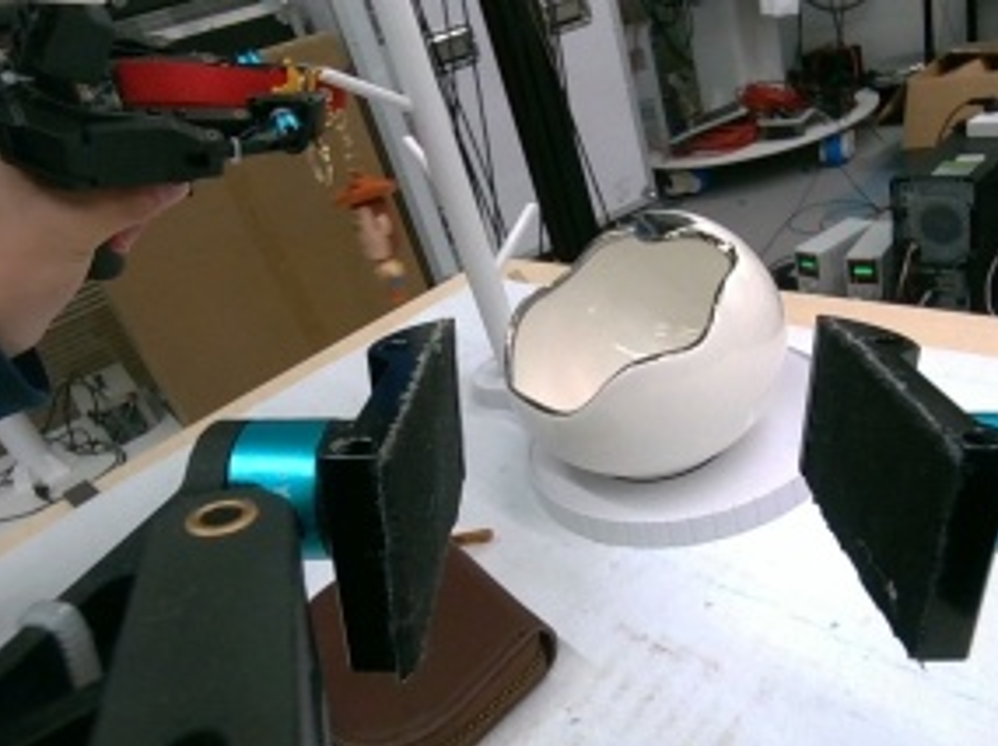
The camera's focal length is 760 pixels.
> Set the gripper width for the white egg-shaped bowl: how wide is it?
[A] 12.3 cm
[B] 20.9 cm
[A]
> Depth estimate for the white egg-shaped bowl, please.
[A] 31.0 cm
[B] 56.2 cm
[A]
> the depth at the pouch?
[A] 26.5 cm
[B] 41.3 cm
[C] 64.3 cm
[A]
